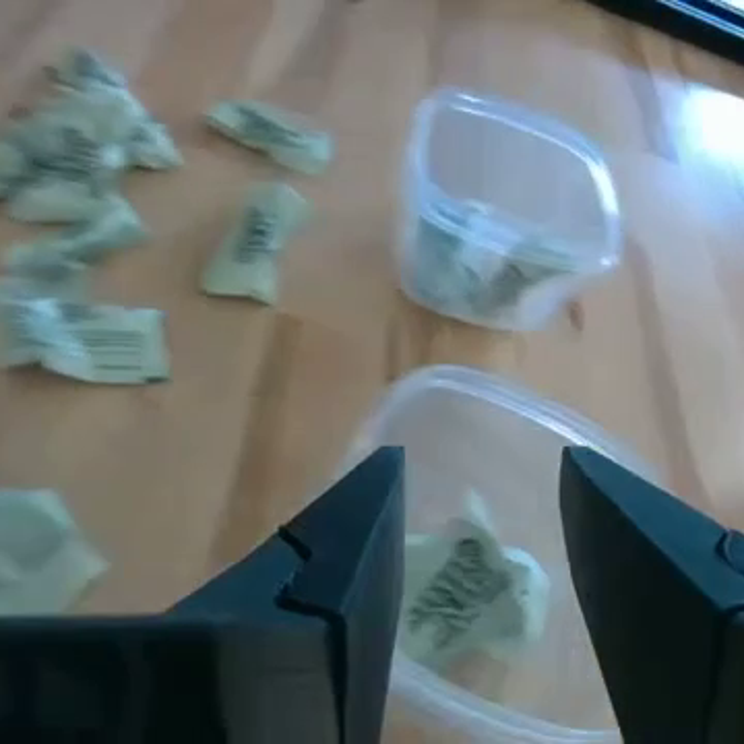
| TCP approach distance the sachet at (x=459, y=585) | 6.0 centimetres. |
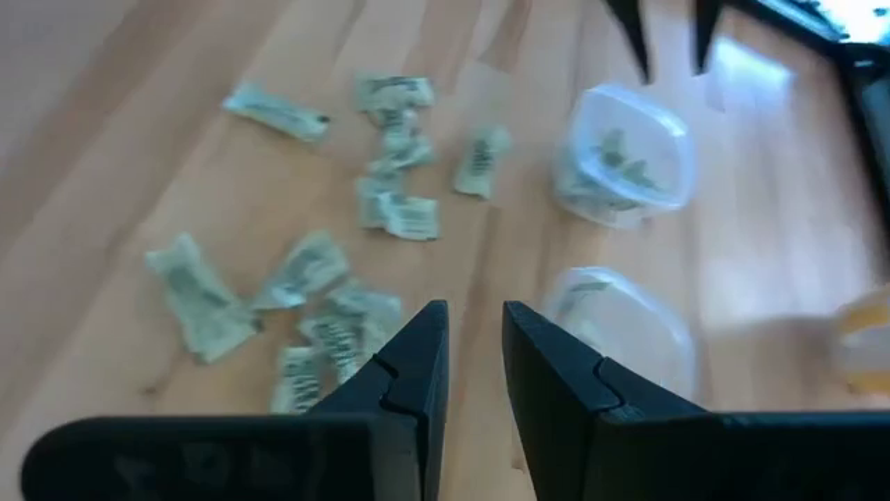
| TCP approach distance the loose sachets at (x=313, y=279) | 12.1 centimetres. |
